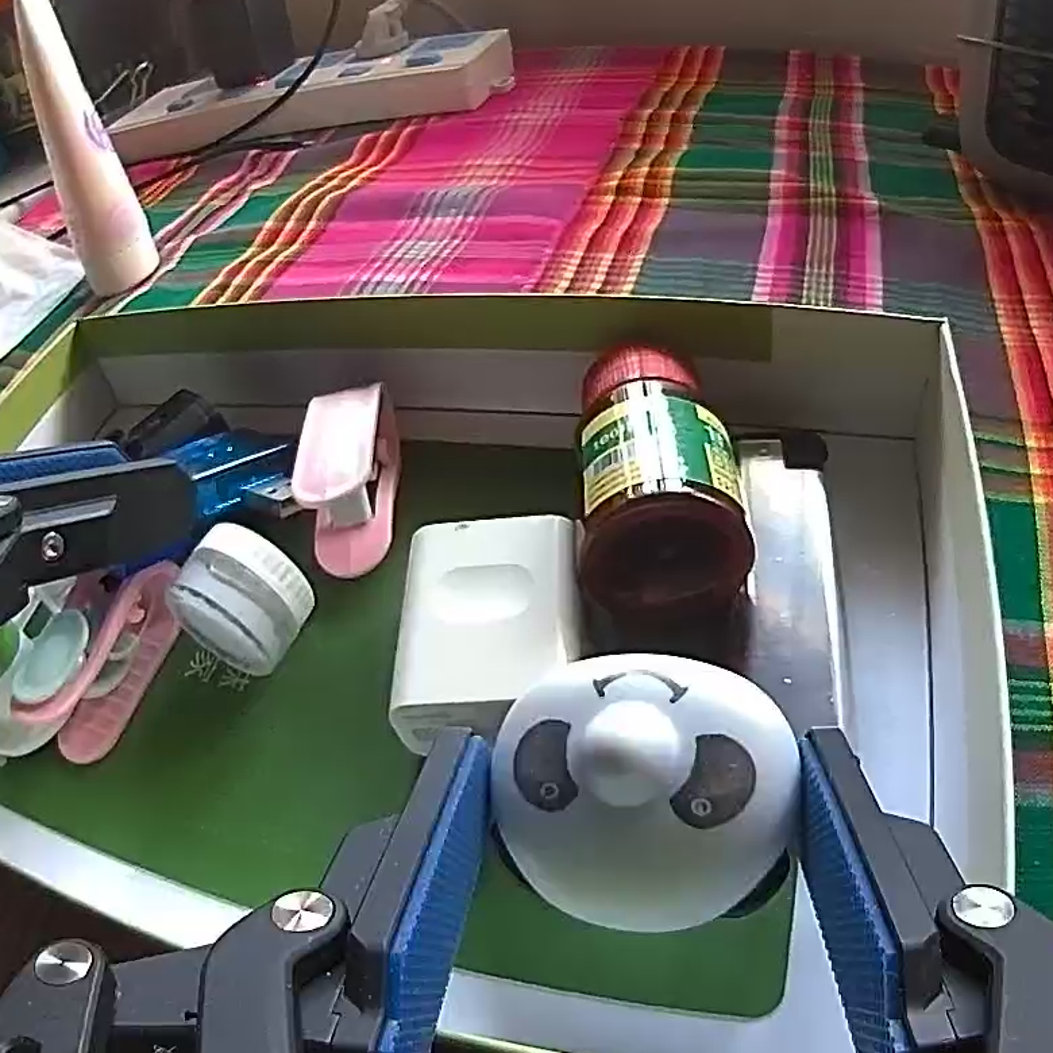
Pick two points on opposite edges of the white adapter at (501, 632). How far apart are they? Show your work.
Actual size ≈ 3.1 cm
Opposite edges: (399, 639), (579, 627)
Size in the image = sqrt((579 - 399)^2 + (639 - 627)^2) = 180 px
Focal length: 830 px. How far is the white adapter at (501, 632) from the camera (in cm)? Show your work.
Distance = focal length * actual size / size in the image = 830 * 3.1 / 180 = 14.3 cm
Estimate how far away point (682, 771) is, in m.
0.106
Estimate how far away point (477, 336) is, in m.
0.188
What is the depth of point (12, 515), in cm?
10.5
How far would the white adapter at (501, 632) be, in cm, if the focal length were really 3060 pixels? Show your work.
Distance = focal length * actual size / size in the image = 3060 * 3.1 / 180 = 52.7 cm
